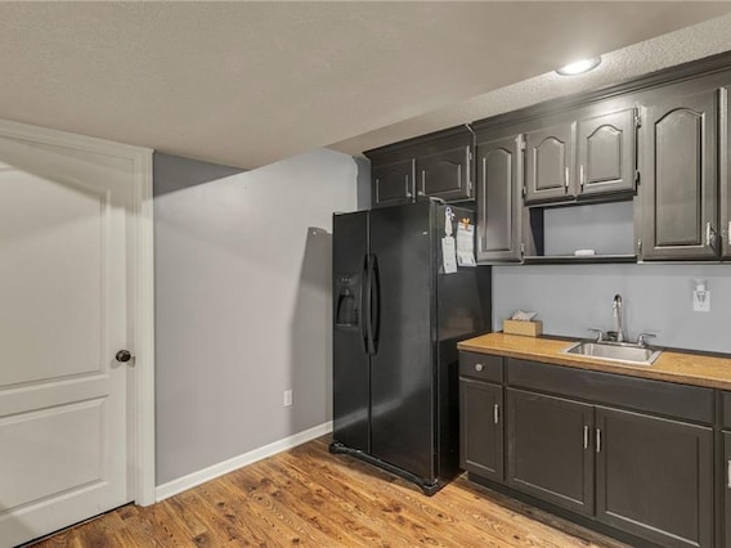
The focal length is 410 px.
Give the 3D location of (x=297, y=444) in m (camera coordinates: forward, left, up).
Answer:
(3.26, 0.54, -1.36)

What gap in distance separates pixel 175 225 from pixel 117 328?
690mm

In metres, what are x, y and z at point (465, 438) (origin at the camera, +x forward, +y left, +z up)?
(2.60, -0.64, -1.05)

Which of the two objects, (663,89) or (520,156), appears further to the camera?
(520,156)

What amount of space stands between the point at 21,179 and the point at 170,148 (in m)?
0.72

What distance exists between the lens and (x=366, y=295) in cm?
286

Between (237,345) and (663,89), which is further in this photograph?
(237,345)

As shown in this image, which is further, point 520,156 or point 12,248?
point 520,156

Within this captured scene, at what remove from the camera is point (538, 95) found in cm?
238

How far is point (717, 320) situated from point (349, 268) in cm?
222

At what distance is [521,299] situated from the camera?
298 cm

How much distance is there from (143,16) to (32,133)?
4.49ft

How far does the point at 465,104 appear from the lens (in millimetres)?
2497

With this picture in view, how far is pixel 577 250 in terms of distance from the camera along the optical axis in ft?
8.76

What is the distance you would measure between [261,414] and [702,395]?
2.64 meters

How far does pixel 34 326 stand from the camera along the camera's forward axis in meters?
2.11

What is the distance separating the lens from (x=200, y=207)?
269cm

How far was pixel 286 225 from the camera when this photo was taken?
3.18 meters

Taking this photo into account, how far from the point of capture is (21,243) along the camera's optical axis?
2.07m

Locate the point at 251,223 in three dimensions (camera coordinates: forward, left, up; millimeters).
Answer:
(2967, 820, 366)

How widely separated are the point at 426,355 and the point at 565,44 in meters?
1.79
